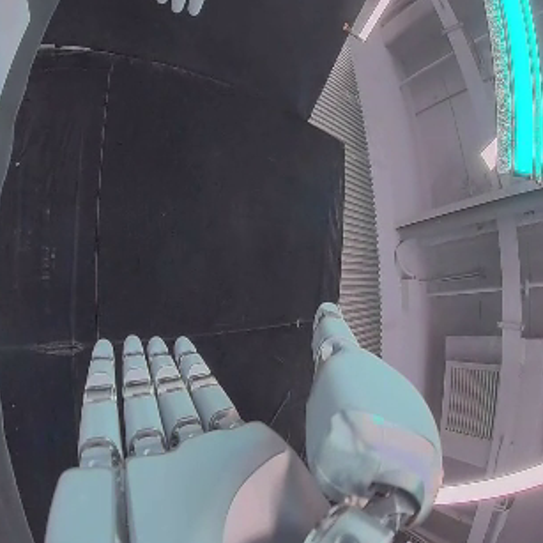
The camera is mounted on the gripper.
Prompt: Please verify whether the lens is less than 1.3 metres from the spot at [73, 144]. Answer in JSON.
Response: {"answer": true}

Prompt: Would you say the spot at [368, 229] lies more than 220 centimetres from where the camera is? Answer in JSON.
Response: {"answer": false}

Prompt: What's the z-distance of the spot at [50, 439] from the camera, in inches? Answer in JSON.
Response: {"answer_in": 17.3}

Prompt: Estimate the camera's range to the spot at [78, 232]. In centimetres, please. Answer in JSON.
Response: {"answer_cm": 54.9}

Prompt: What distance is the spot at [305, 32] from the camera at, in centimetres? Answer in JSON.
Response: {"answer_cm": 74.2}

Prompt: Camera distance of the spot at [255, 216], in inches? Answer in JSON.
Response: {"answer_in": 34.9}

